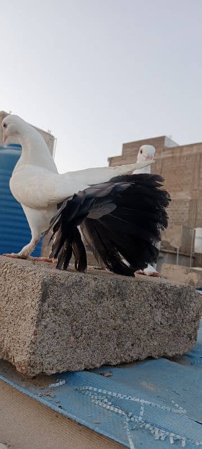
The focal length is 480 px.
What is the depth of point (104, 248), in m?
0.584
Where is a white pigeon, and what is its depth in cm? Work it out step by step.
Location: (145, 157)
Endpoints: (145, 145), (150, 275)
Apparent size = √((150 − 145)² + (275 − 145)²) = 130 px
Actual size ≈ 23.0 cm
Distance = focal length × actual size ÷ apparent size = 480 × 23.0 ÷ 130 = 84.9 cm
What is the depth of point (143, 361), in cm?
54.9
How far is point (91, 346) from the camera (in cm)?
49.6
